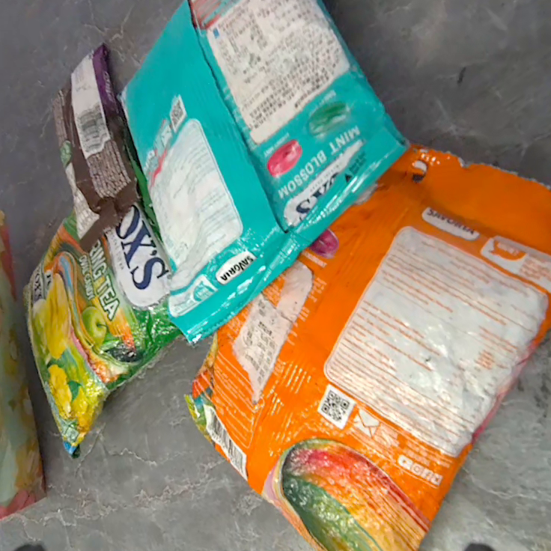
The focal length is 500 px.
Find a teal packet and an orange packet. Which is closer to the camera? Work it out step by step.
Teal packet: pixel (266, 135), depth ≈ 21.5 cm
Orange packet: pixel (355, 379), depth ≈ 18.7 cm
Depths: 18.7 < 21.5
Closer: orange packet
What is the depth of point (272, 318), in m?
0.213
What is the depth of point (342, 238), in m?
0.201
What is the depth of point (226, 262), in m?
0.220
